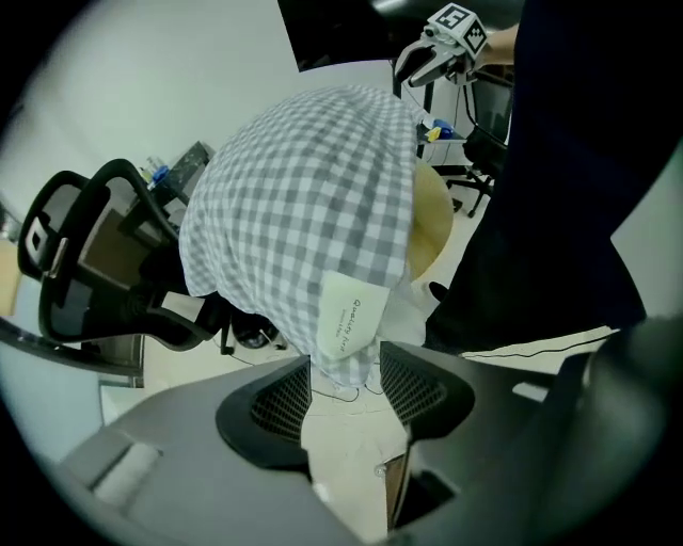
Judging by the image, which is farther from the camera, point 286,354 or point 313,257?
point 286,354

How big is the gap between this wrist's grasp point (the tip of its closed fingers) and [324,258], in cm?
6.7

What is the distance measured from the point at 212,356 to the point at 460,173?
2.840 metres

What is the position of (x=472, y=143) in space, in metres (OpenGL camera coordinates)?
(0.954, 0.933, -0.815)

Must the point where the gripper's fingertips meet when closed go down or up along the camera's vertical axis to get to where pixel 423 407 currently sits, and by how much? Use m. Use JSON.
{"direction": "down", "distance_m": 0.022}

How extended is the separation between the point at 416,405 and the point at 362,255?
10.8cm

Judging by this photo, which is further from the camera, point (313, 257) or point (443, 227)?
point (443, 227)

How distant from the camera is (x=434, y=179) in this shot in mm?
353

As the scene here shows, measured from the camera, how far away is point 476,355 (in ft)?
2.293

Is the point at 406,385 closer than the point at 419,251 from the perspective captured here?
Yes

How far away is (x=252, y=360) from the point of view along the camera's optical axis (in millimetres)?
914

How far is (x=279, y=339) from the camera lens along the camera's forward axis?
2.861ft

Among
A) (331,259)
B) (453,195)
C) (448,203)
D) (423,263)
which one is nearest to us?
(331,259)

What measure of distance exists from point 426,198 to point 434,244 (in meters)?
0.127

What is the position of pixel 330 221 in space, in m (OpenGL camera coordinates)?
(-0.010, 0.037, -0.122)

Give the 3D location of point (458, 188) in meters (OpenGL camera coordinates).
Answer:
(1.099, 0.775, -1.256)

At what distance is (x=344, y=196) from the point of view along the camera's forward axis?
12.3cm

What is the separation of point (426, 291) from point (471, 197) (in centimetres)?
108.7

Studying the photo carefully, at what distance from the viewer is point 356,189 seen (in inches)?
4.95

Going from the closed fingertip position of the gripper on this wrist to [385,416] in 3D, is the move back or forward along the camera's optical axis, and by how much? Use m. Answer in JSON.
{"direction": "forward", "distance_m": 0.556}

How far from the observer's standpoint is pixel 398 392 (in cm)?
9.1

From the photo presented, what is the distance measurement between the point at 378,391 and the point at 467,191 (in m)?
1.801

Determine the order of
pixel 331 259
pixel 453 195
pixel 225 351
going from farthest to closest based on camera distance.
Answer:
1. pixel 453 195
2. pixel 225 351
3. pixel 331 259

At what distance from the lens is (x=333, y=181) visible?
0.123 metres

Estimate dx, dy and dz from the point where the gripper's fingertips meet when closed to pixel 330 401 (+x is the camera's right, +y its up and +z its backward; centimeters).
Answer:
(-8.0, -67.4, -62.4)

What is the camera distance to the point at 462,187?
4.134 feet
